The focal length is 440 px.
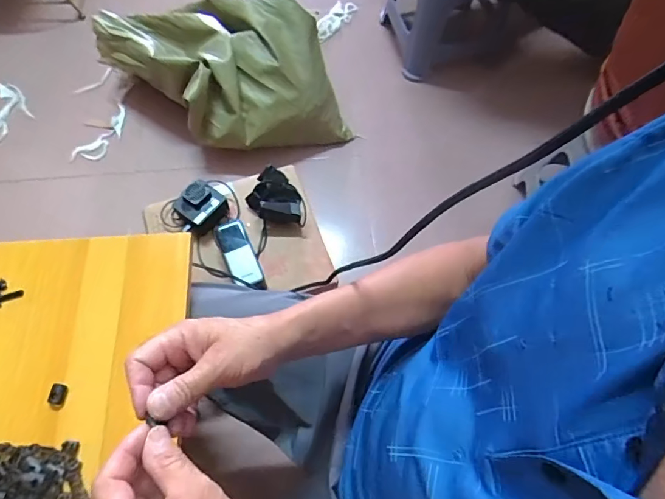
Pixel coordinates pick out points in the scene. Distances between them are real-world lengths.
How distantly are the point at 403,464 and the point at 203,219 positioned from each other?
1.909ft

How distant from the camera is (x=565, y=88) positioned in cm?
136.6

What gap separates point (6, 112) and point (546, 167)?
142.8 cm

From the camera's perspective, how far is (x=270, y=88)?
1.037 m

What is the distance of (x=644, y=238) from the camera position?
0.241m

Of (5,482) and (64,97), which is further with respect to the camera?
(64,97)

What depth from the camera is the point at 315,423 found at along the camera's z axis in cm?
53.0

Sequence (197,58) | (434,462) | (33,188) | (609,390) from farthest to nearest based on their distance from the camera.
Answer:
(33,188), (197,58), (434,462), (609,390)

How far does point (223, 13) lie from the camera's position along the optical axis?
106.2 centimetres

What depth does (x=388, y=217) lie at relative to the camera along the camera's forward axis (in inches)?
47.03

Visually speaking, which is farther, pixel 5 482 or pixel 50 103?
pixel 50 103

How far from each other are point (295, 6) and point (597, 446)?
3.554 ft

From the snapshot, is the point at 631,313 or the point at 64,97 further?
the point at 64,97

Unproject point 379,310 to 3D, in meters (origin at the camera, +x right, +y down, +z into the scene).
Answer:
(0.044, 0.058, 0.418)

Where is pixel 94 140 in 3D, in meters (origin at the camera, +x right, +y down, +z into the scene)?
(-0.632, -0.290, 1.161)

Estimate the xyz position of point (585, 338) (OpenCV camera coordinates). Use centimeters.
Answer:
(14.1, 5.0, 24.3)

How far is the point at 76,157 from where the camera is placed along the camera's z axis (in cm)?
113.9

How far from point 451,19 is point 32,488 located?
1.409 meters

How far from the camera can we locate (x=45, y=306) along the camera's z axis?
497 mm

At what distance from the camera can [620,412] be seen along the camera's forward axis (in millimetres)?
213

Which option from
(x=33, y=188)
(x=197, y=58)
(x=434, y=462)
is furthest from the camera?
(x=33, y=188)

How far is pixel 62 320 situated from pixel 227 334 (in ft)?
0.864

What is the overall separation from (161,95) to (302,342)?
0.989 metres
